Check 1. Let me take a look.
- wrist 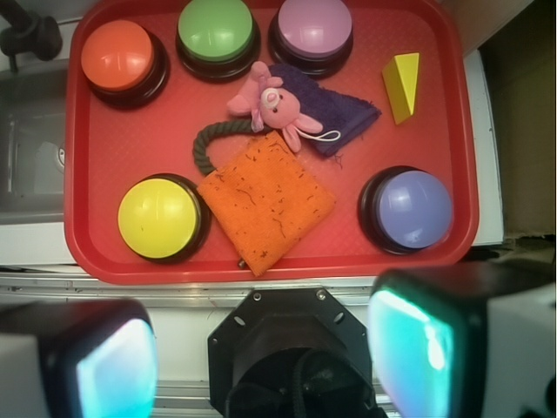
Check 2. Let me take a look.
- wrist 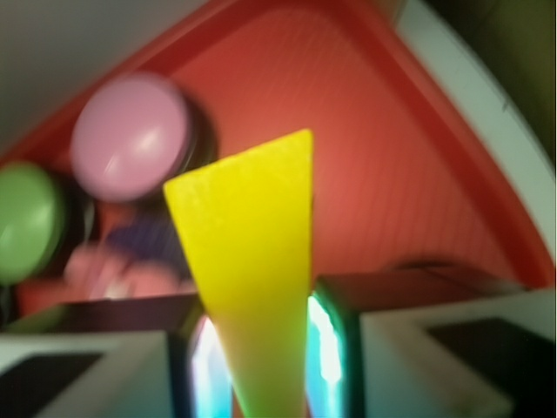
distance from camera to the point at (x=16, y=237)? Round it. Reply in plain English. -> Approximately 16 centimetres.
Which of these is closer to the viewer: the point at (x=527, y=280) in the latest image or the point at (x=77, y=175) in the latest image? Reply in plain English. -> The point at (x=527, y=280) in the latest image is closest.
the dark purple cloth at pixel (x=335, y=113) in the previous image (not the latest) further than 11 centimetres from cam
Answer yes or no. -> Yes
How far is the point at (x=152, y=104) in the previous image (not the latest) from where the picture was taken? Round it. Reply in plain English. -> Estimated at 29 centimetres.
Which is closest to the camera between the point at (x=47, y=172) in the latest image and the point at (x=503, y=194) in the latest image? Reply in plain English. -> The point at (x=503, y=194) in the latest image sits closer.
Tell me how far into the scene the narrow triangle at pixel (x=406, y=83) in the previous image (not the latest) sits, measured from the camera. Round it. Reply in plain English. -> Roughly 26 centimetres.
